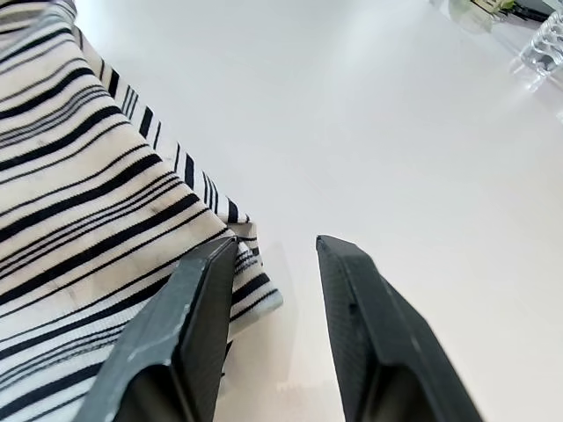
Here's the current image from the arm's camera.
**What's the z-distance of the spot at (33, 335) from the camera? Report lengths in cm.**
Estimated at 8.4 cm.

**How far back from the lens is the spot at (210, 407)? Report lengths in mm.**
Looks like 69 mm.

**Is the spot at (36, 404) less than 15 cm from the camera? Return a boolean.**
True

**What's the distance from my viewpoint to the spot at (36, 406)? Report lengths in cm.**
Approximately 7.4 cm.

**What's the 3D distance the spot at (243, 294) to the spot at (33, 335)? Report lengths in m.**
About 0.068 m, straight-line.

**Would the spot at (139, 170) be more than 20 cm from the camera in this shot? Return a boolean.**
False

